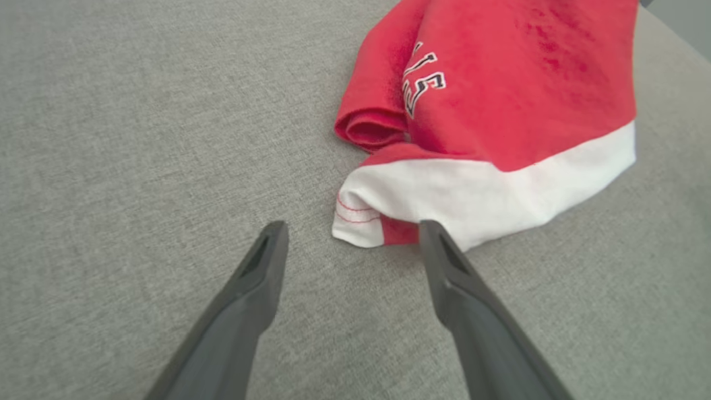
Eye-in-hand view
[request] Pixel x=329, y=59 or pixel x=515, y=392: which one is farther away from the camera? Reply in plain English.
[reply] Pixel x=329, y=59 sits farther back.
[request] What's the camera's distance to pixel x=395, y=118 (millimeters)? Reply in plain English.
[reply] About 150 millimetres.
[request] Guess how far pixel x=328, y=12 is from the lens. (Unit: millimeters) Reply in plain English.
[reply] Around 229 millimetres.
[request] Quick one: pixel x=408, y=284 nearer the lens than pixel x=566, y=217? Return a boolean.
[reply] true
